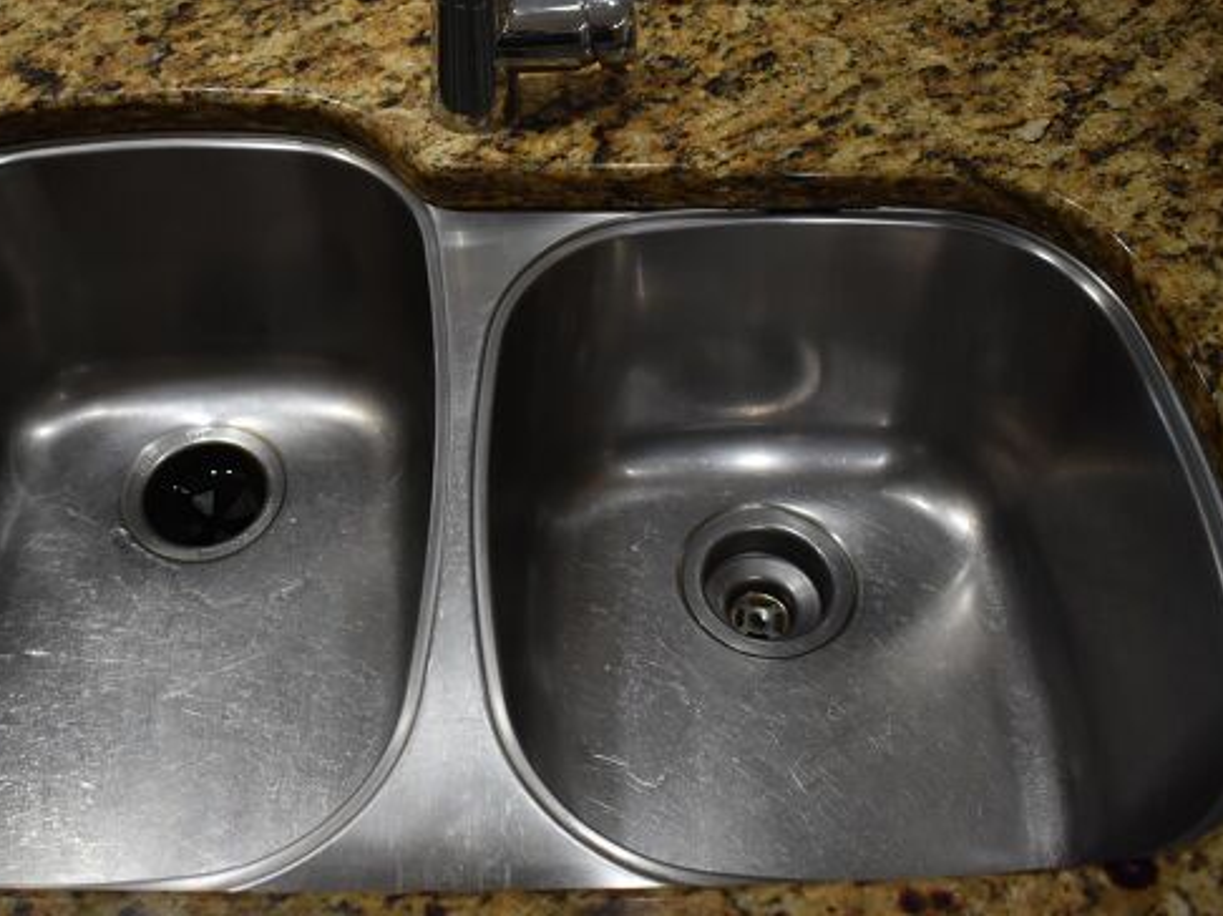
the drain strainer at [768, 582] physical width - 3.9 inches
the smaller sink basin at [856, 554] observed depth - 43.2 inches
the drain strainer at [768, 582] observed depth - 43.0 inches
line length the smaller sink basin at [856, 554] to the drain strainer at [768, 582] - 2.1 inches
